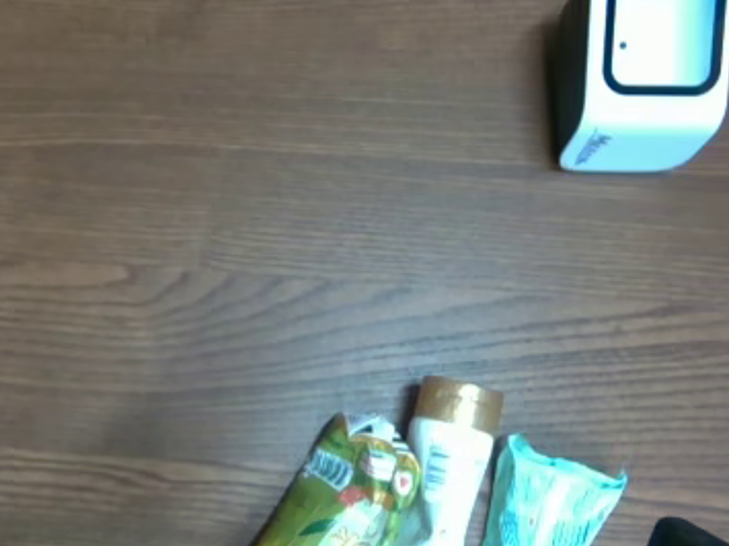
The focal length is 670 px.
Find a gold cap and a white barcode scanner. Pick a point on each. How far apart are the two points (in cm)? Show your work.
Gold cap: pixel (452, 401), depth ≈ 37.6 cm
White barcode scanner: pixel (643, 33), depth ≈ 40.1 cm
Offset in the image plane ≈ 25.2 cm
Depth offset = 40.1 − 37.6 = 2.5 cm
Distance = √(offset in the image plane² + depth offset²) = √(25.2² + 2.5²) = 25.3 cm
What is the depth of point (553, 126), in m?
0.469
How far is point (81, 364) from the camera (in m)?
0.426
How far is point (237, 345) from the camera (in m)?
0.431
